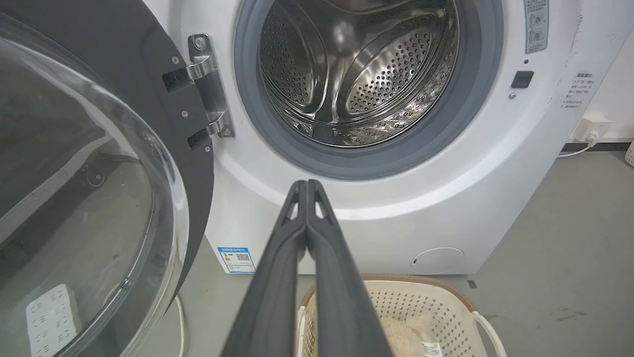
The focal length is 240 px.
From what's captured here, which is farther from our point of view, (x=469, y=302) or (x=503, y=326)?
(x=503, y=326)

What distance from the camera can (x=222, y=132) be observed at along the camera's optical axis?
0.363 metres

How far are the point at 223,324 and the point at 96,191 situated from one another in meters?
0.442

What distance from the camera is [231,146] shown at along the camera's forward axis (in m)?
0.384

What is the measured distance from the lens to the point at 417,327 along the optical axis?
41.0cm

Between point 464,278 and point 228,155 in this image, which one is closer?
point 228,155

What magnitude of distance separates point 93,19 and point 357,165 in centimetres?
35.7

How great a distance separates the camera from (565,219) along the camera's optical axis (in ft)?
2.274

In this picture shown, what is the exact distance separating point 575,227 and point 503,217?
0.496m

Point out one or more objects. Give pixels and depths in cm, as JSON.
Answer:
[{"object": "plush laundry", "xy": [402, 331], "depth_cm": 39.7}, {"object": "basket", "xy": [446, 305], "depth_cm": 43.3}, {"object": "washing machine", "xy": [396, 208], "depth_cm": 44.0}]

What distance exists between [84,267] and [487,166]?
20.97 inches

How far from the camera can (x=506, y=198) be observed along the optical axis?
0.401 metres

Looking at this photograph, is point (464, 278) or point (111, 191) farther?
point (464, 278)

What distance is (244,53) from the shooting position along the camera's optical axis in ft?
0.977

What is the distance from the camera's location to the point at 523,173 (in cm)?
36.6

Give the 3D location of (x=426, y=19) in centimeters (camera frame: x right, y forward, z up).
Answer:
(27.4, 57.4, 37.4)

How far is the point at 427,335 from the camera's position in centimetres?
40.5

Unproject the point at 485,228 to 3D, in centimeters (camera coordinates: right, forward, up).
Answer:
(32.7, 45.0, -10.7)
